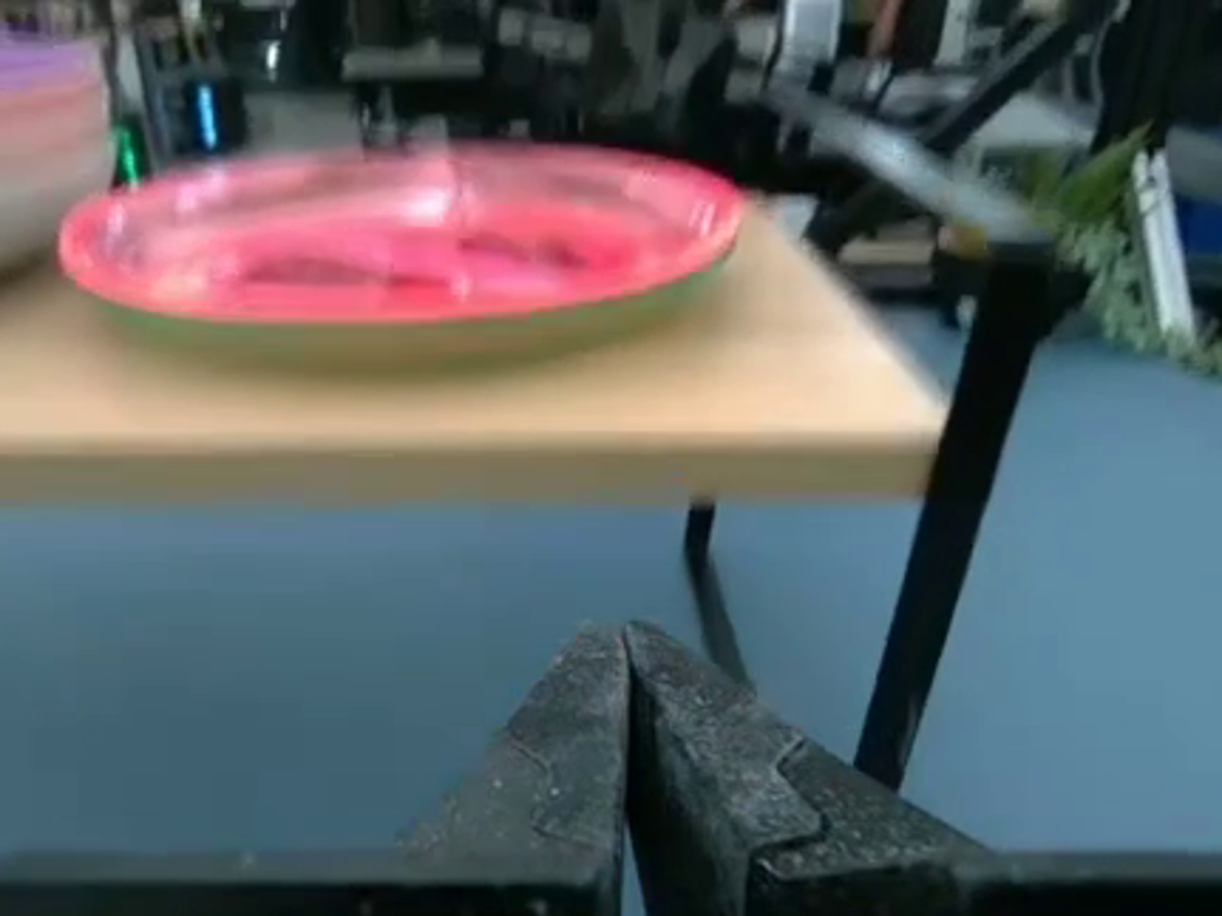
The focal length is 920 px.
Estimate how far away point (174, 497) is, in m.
0.16
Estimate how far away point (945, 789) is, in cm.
26.8
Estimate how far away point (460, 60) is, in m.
0.98
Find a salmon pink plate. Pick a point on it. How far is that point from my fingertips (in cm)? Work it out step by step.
Where the fingertips would meet: at (623, 681), depth ≈ 11.0 cm
Salmon pink plate: at (469, 250), depth ≈ 23.3 cm
Forward = object depth - fingertip depth = 23.3 - 11.0 = 12.3 cm
Right of the fingertips ≈ -2.8 cm
Down from the fingertips ≈ -8.7 cm
Total distance = sqrt(forward^2 + right^2 + down^2) = sqrt(12.3^2 + (-2.8)^2 + (-8.7)^2) = 15.3 cm
